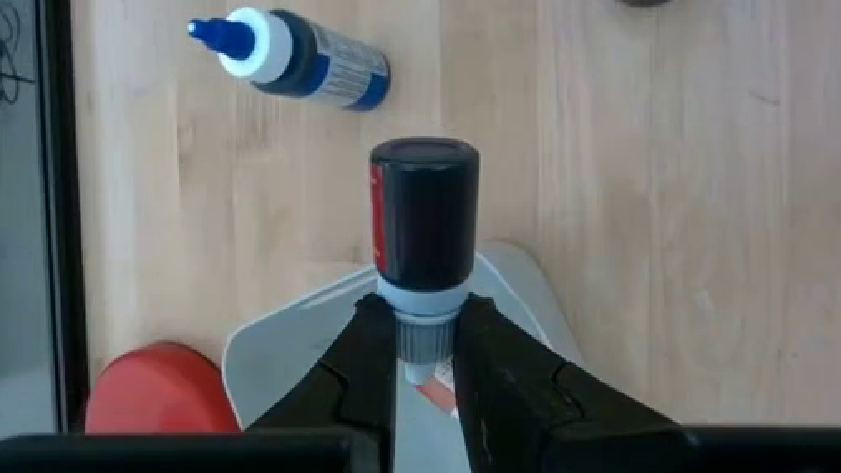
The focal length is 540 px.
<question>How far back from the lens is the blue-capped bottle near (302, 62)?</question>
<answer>It's 21.7 cm away.</answer>
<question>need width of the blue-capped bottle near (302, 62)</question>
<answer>Approximately 3.3 cm.</answer>
